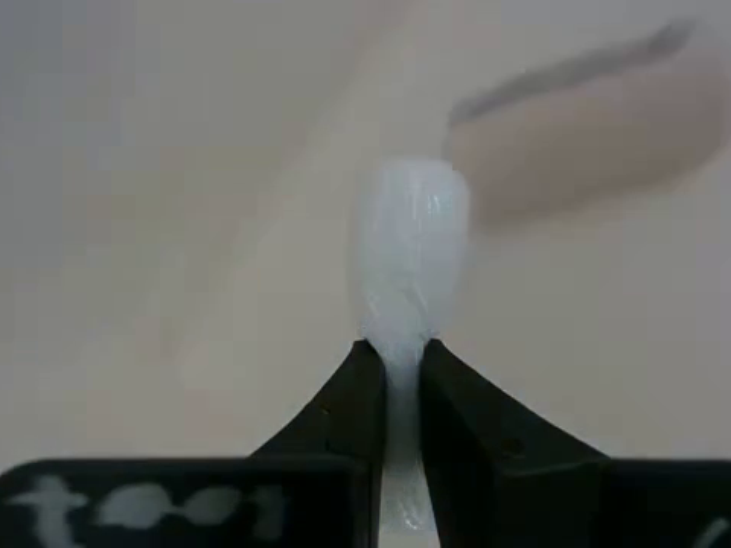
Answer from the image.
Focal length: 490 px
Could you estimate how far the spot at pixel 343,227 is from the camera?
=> About 9.5 in from the camera.
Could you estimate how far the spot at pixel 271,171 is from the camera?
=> About 9.6 in from the camera.
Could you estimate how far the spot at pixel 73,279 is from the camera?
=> About 10.4 in from the camera.
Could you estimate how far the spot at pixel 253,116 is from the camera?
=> About 9.8 in from the camera.
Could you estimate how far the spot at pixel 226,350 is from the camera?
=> About 9.8 in from the camera.
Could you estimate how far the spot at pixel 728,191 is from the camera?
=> About 8.4 in from the camera.
